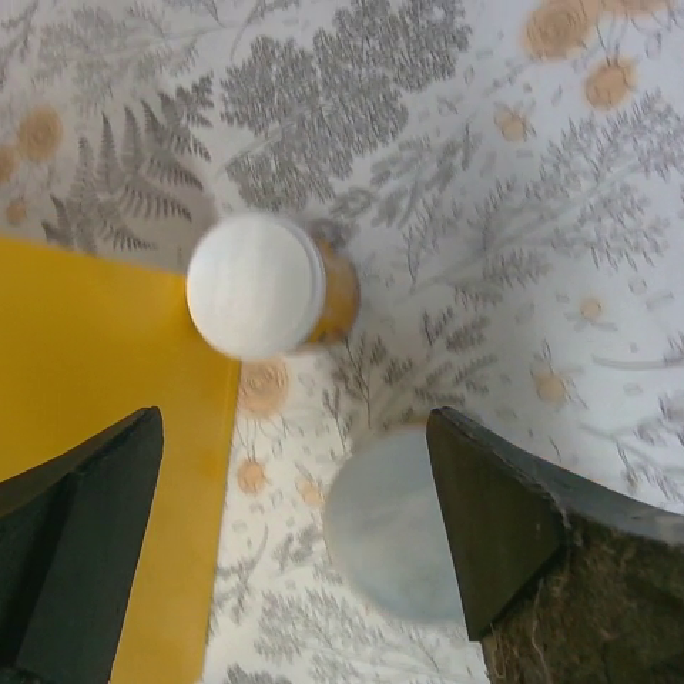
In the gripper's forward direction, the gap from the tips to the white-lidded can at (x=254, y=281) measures 9.9 cm.
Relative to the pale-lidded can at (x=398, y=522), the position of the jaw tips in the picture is higher.
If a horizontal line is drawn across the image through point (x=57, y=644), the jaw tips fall above it.
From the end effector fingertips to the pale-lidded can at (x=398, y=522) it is 8.8 cm.
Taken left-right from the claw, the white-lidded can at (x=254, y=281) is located 1.9 cm left.
